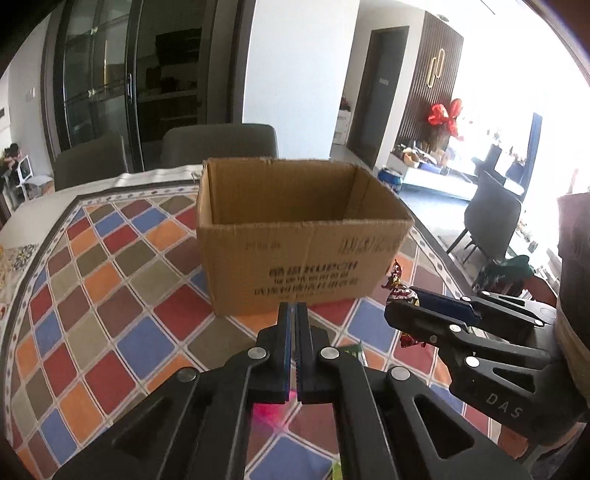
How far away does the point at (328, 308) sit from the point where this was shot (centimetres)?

31.0 centimetres

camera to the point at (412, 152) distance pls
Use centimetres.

196.5 centimetres

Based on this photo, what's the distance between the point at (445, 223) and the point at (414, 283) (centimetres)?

220.7 centimetres

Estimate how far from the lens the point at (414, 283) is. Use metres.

0.366 metres

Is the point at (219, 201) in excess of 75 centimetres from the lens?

no

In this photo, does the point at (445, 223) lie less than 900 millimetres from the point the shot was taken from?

no

